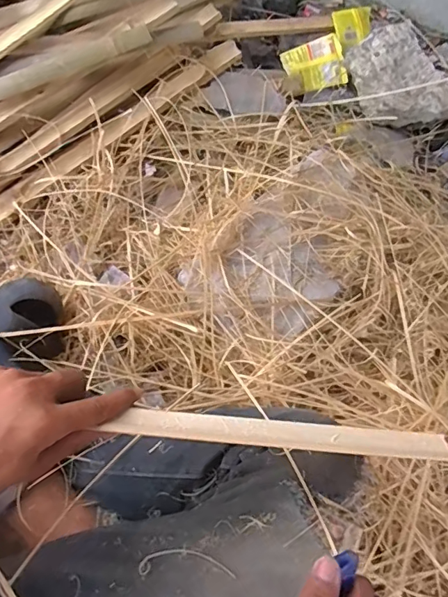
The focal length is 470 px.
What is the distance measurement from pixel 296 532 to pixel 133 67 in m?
0.766

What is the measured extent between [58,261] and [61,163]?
0.570ft

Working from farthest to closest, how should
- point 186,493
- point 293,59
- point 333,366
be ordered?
point 293,59 → point 333,366 → point 186,493

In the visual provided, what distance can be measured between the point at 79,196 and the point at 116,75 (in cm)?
24.2

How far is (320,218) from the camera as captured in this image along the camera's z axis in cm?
70.8

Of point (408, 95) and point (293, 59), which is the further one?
point (293, 59)

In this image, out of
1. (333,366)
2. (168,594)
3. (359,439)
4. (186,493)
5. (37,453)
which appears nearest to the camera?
(37,453)

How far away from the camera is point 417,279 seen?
0.705m

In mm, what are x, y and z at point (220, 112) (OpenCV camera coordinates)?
(-6, -351, 878)

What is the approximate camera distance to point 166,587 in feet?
1.330

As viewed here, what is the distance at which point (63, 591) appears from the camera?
411mm

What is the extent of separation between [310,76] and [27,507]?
2.922 feet

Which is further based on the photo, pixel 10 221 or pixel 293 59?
pixel 293 59

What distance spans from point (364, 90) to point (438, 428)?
0.647m

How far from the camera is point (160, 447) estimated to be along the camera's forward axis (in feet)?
1.738

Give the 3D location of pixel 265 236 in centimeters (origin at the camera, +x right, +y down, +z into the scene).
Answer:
(6.3, -9.5, 71.2)

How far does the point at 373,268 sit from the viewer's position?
0.694 metres

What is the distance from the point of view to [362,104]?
36.25 inches

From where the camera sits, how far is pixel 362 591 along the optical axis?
318 millimetres

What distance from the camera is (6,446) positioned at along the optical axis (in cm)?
29.3

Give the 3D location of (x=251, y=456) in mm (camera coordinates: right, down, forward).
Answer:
(28, 158, 467)

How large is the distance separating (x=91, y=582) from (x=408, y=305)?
1.716ft
